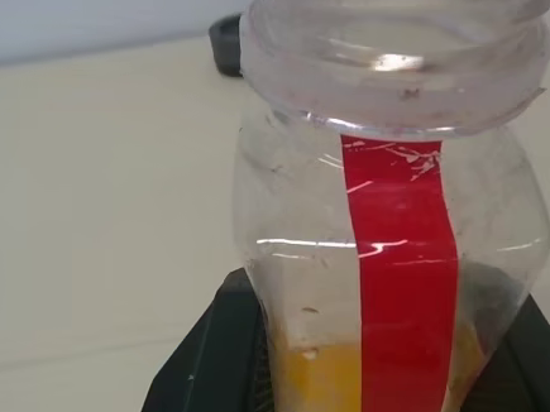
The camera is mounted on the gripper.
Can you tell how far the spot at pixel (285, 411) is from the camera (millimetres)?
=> roughly 73 millimetres
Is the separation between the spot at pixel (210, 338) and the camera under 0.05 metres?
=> no
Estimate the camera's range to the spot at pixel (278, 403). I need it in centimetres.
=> roughly 7.3 centimetres
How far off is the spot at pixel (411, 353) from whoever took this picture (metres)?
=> roughly 0.060 metres
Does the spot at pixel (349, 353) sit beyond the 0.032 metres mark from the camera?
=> yes
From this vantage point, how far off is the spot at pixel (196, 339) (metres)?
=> roughly 0.069 metres
